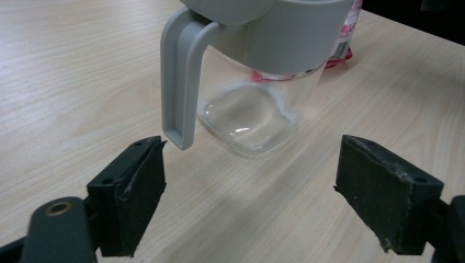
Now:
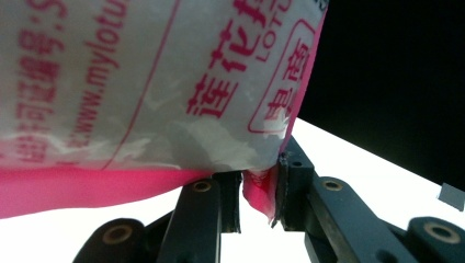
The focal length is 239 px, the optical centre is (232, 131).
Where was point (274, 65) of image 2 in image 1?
out of view
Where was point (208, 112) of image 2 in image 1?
out of view
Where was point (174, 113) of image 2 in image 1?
out of view
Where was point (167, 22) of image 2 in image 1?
out of view
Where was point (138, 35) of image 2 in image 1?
out of view
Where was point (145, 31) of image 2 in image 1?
out of view
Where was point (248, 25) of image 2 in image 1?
out of view
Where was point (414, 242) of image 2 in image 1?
on the gripper
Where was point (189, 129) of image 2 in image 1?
out of view
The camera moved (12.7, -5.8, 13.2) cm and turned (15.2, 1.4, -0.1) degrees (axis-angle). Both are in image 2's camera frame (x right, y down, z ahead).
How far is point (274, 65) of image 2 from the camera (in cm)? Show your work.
Match in image 1: out of view, so can't triangulate
Depth ≈ 5.4 cm
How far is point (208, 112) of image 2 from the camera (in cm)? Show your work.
Match in image 1: out of view, so can't triangulate
Depth ≈ 5.3 cm
